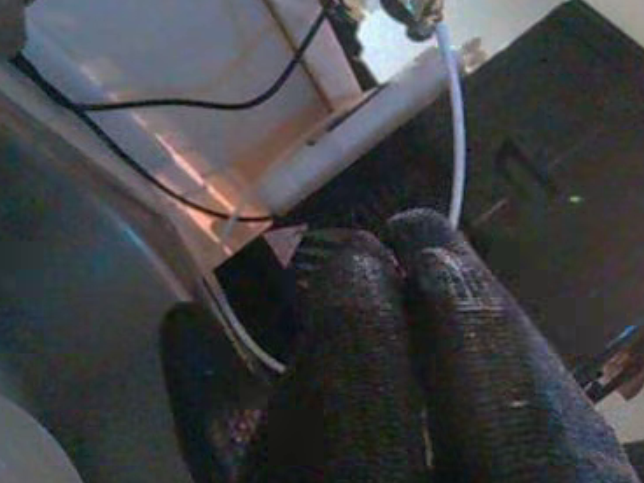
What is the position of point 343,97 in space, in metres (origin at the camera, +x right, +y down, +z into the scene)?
(0.024, -0.157, 0.763)

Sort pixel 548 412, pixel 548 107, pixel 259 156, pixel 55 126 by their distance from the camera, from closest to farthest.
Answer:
pixel 548 412
pixel 55 126
pixel 548 107
pixel 259 156

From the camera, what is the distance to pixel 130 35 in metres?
0.592

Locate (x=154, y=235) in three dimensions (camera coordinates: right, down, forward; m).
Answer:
(-0.138, -0.005, 0.589)

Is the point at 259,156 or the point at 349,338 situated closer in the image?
the point at 349,338

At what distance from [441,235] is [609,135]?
598 millimetres

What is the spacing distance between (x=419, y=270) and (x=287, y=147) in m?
0.715

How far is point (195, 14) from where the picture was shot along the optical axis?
0.609m

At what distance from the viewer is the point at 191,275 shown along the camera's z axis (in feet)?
1.978

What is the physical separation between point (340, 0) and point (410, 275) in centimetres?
63.0

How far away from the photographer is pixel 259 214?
67.0cm

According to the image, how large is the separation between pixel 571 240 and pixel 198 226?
1.121 feet

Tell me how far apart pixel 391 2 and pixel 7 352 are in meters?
0.381

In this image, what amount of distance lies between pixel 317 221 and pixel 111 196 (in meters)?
0.187

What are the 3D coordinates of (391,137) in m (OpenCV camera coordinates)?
(0.065, -0.098, 0.662)

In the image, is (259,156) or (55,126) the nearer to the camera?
(55,126)

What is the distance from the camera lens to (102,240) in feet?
1.808

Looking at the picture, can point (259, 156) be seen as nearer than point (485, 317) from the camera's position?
No

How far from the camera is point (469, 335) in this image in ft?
0.228

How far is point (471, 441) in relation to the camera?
62mm

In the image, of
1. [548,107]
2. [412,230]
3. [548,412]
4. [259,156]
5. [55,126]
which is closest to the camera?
[548,412]

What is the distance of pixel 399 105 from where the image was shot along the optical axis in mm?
649

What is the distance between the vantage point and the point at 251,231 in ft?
2.242
